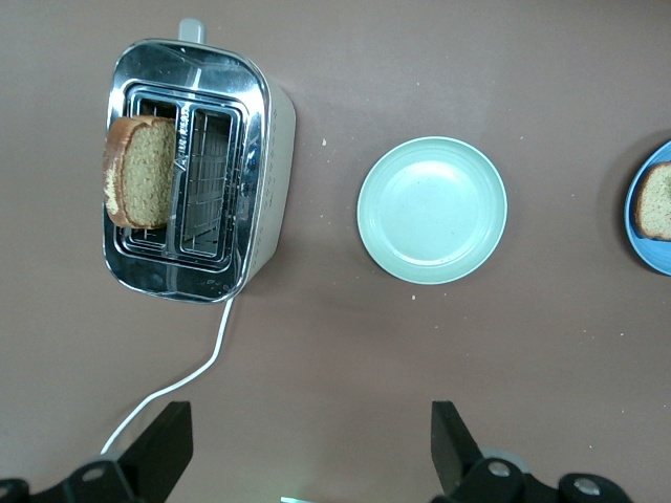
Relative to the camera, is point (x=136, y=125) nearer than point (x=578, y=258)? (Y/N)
Y
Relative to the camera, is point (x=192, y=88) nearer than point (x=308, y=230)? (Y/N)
Y
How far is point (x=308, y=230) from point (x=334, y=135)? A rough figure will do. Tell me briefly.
Roughly 5 inches.
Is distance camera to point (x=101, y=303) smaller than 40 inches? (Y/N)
Y
